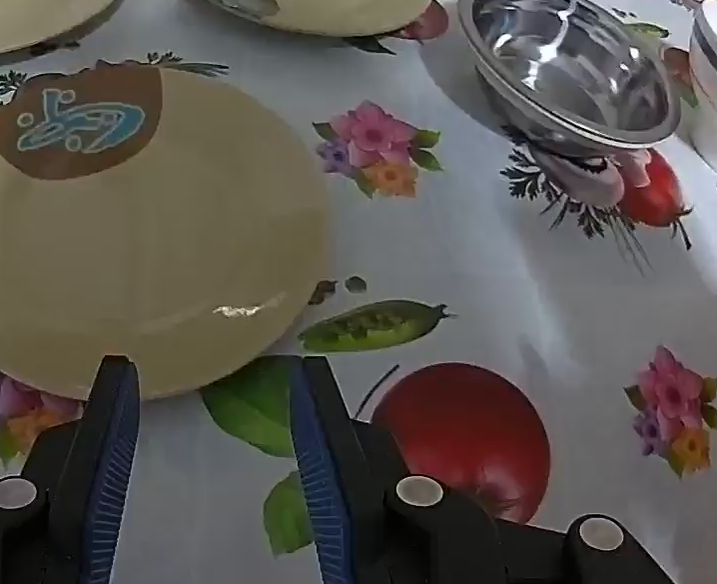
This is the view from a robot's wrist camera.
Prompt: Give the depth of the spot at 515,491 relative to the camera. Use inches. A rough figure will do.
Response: 8

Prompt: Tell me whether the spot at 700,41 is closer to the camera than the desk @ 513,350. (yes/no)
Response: No

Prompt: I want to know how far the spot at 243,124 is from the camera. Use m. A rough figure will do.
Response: 0.24

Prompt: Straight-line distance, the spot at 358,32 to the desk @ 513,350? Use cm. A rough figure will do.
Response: 17

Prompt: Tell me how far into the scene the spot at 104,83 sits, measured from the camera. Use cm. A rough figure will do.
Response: 23

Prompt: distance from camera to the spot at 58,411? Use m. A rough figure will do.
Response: 0.18

